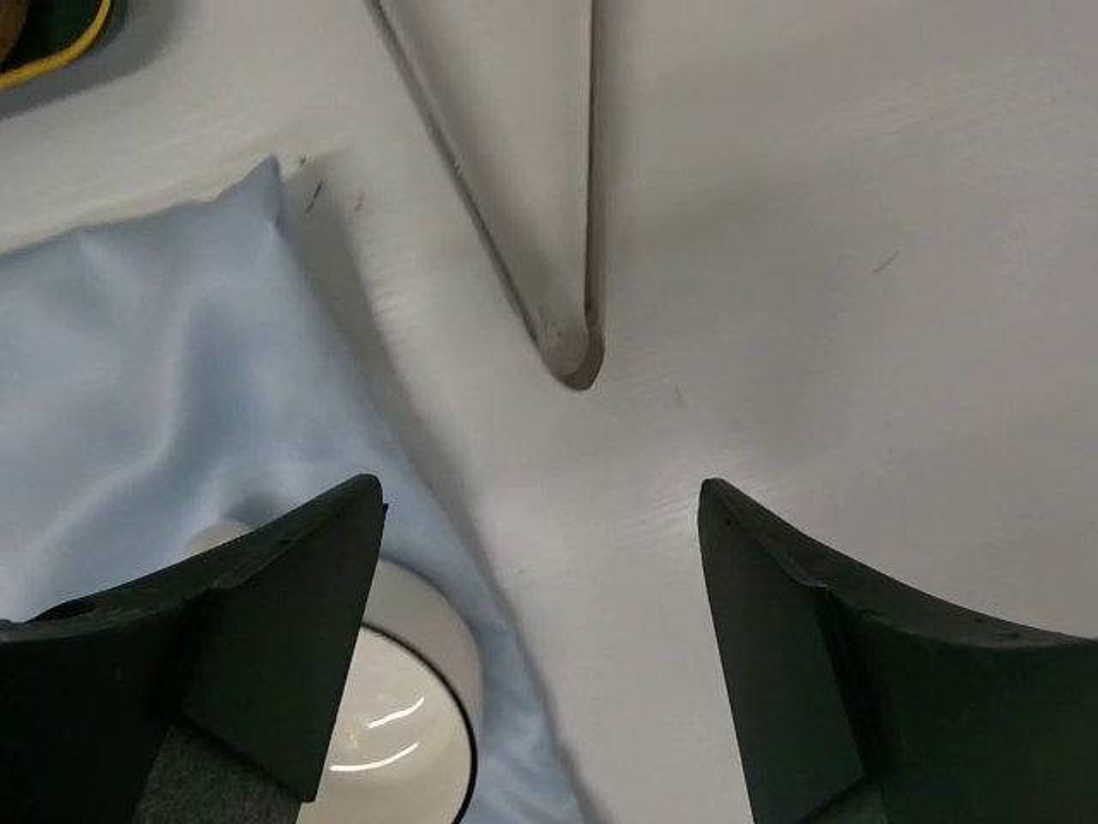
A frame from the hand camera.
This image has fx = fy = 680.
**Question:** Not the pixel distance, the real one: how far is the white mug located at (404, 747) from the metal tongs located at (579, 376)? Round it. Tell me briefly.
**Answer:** Roughly 0.15 metres in a straight line.

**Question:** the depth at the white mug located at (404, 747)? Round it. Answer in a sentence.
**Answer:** It's about 0.24 metres away.

